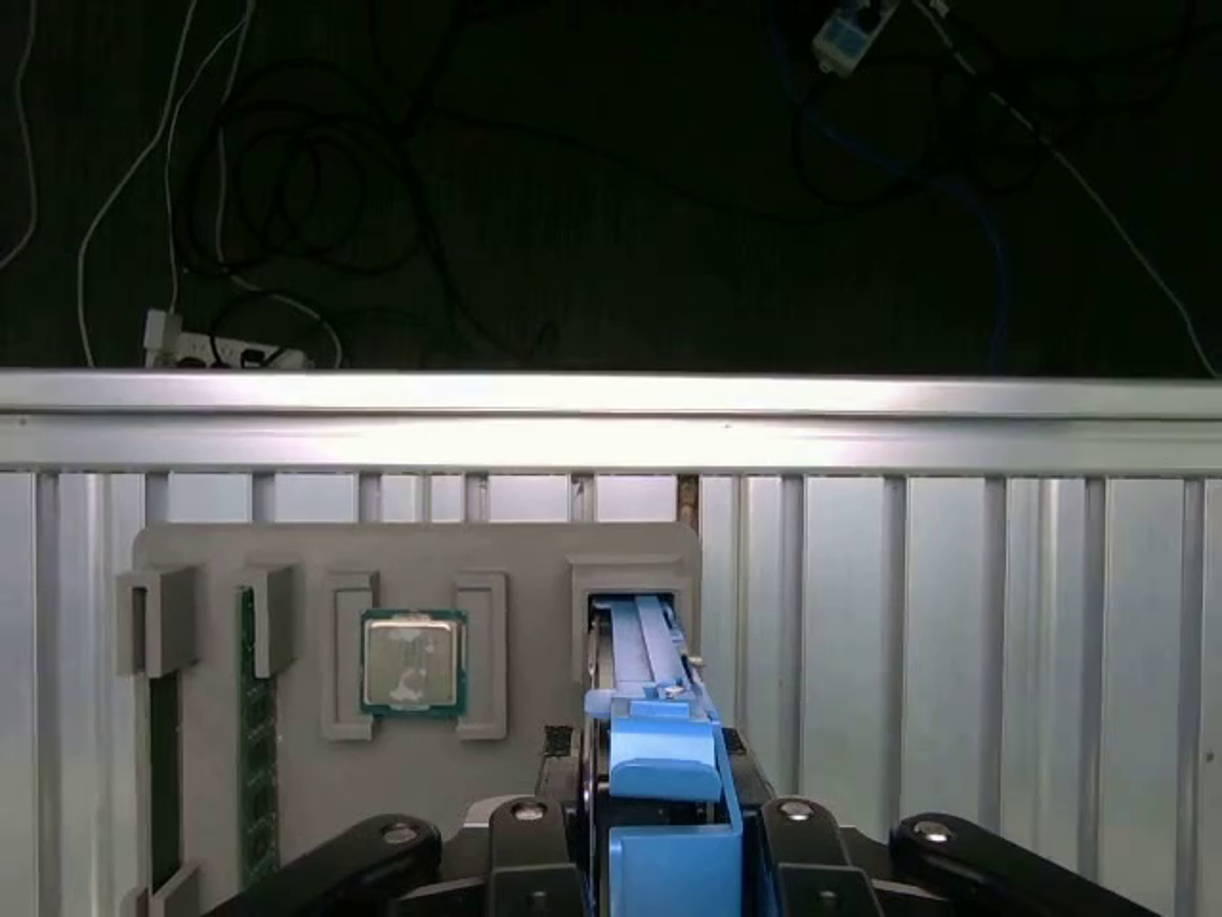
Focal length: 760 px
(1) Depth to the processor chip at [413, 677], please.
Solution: The camera is 262 mm from the processor chip at [413, 677].
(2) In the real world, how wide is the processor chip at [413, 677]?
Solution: Roughly 34 mm.
